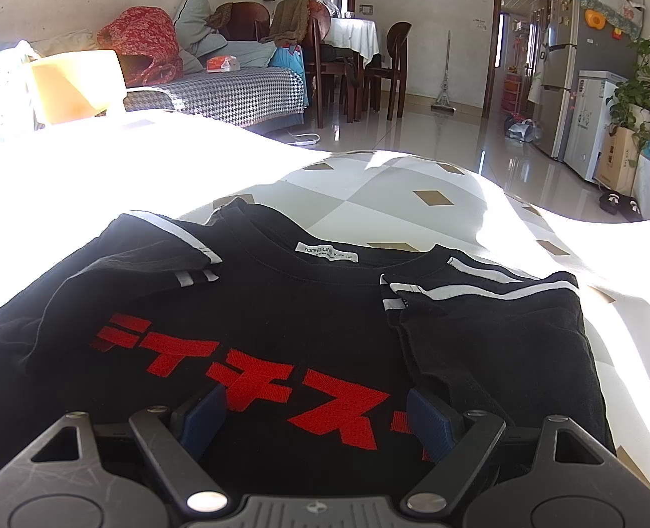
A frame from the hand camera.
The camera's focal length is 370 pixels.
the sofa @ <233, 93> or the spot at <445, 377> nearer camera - the spot at <445, 377>
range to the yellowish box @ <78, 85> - 0.64 metres
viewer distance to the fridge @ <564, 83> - 2.06 metres
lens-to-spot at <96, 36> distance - 1.14 metres
